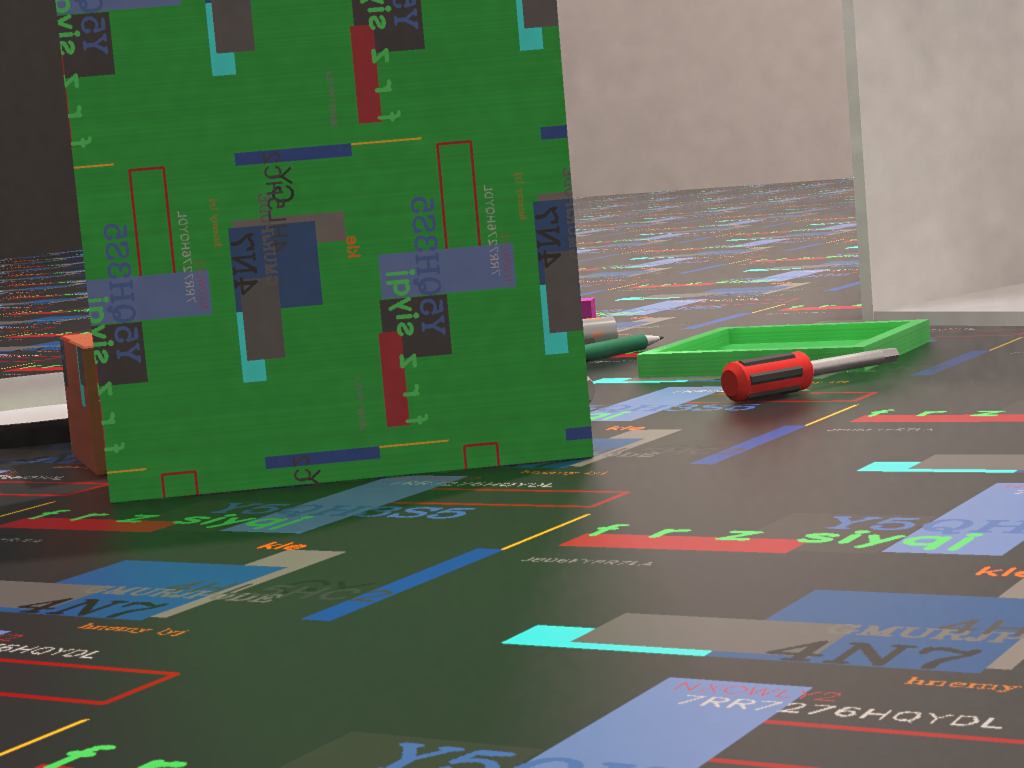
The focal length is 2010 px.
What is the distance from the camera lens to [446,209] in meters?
0.769

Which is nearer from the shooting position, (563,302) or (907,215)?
(563,302)

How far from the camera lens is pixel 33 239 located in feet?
13.121

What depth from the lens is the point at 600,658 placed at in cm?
47.7

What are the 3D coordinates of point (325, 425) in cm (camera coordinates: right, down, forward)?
(-7.2, 1.6, 77.4)

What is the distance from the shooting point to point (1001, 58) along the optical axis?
4.225ft

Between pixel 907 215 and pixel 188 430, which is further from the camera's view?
pixel 907 215

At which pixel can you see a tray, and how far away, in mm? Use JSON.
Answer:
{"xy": [779, 337], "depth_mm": 1123}

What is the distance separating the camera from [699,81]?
4682mm

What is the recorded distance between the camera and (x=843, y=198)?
3.315m

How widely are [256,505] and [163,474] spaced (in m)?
0.051

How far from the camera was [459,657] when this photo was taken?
490mm

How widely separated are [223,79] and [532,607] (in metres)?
0.303

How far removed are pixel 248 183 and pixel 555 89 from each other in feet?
0.401

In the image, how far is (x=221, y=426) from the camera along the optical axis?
0.771 m

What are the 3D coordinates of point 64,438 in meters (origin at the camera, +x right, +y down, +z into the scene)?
(-0.216, 0.026, 0.969)

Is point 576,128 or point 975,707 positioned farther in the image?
point 576,128

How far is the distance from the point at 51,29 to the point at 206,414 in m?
3.456
